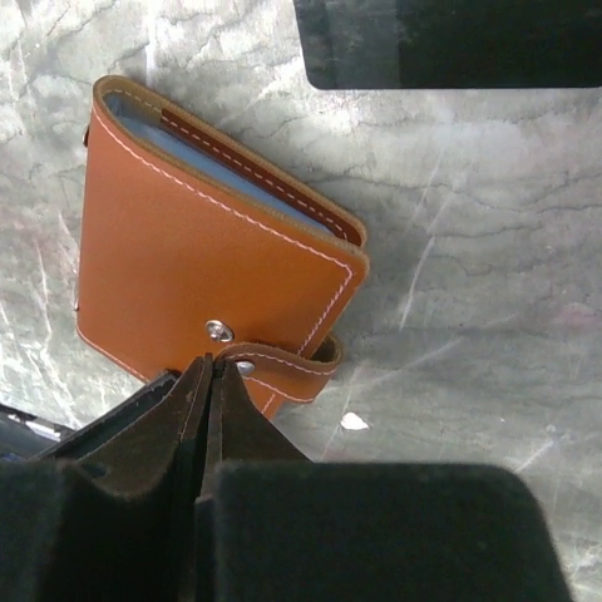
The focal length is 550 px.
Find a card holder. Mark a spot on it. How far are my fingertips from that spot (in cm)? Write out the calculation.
Where the fingertips would meet: pixel (214, 367), depth ~ 14.9 cm
Card holder: pixel (223, 266), depth ~ 13.6 cm
Ahead = object depth - fingertip depth = 13.6 - 14.9 = -1.3 cm
Right of the fingertips ~ 0.3 cm
Down from the fingertips ~ -2.7 cm
Total distance = sqrt(ahead**2 + right**2 + down**2) = sqrt((-1.3)**2 + 0.3**2 + (-2.7)**2) = 3.0 cm
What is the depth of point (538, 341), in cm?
12.8
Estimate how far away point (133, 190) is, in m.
0.133
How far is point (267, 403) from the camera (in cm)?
16.9
